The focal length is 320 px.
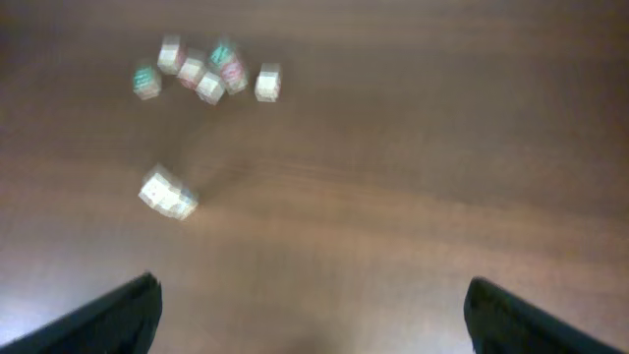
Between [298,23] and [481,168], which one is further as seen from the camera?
[298,23]

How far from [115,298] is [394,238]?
422 mm

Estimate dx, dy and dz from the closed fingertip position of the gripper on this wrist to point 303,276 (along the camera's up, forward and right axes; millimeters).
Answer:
(-107, 353, -12)

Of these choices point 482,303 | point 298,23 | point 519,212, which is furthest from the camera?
point 298,23

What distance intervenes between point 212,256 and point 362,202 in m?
0.23

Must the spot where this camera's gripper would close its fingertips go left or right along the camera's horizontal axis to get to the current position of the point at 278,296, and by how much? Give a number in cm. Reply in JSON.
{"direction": "left", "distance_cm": 4.6}

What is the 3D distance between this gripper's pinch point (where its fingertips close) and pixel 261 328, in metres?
0.38

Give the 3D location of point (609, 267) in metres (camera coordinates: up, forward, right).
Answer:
(-0.125, 0.429, 0.405)

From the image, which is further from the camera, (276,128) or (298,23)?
(298,23)

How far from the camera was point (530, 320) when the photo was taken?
0.07m

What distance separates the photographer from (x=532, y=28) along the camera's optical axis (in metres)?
0.57

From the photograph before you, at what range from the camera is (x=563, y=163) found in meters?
0.48

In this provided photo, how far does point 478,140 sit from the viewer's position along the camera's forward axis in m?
0.50

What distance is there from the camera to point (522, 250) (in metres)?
0.44

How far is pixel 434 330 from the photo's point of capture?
1.365 ft

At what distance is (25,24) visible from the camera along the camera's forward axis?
641mm

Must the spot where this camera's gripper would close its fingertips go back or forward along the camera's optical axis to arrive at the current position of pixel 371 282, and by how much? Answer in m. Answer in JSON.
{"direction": "forward", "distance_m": 0.346}

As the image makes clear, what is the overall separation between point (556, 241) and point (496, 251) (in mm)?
86

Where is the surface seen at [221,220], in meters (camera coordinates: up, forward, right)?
(-0.068, 0.481, -0.136)

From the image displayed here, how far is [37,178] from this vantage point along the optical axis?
0.52 meters

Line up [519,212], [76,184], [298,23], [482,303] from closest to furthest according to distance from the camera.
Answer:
[482,303]
[519,212]
[76,184]
[298,23]

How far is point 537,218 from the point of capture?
0.46 m

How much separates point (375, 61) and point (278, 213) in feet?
1.04

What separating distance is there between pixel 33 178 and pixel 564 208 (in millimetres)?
832

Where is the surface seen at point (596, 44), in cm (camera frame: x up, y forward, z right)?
(22.9, 55.1, 49.6)

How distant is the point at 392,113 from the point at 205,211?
338 mm

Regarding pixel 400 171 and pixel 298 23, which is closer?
pixel 400 171
